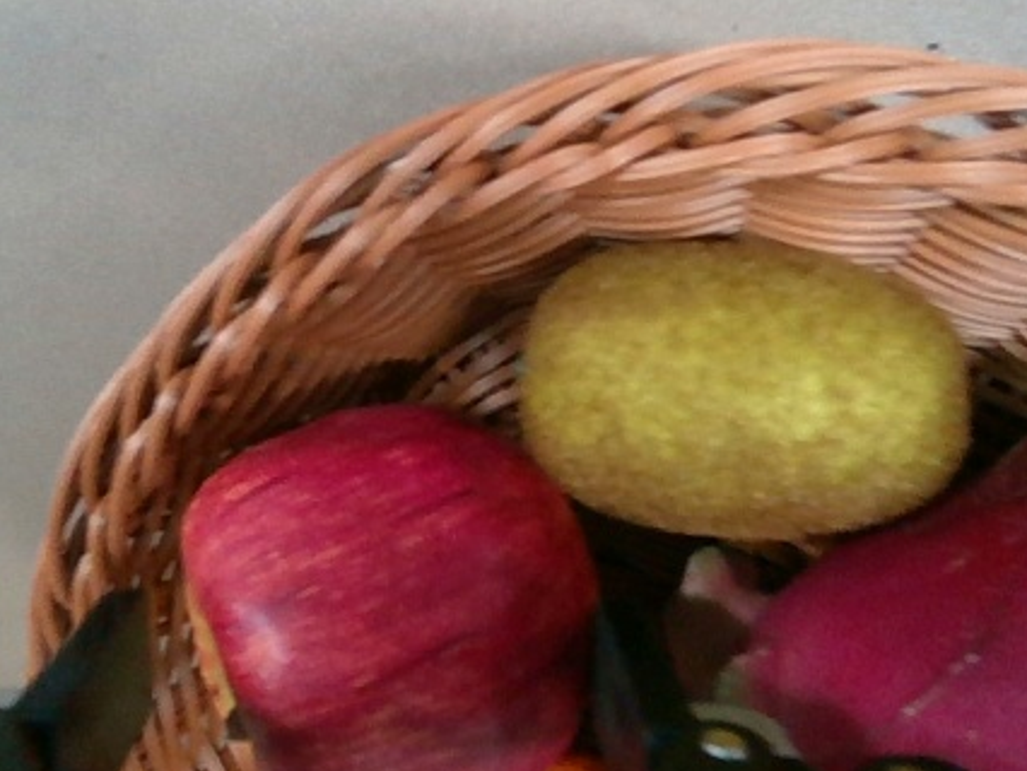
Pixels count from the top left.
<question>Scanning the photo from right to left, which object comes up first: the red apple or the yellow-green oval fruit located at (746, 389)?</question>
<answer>The yellow-green oval fruit</answer>
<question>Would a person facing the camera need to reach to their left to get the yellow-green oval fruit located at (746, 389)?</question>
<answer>Yes</answer>
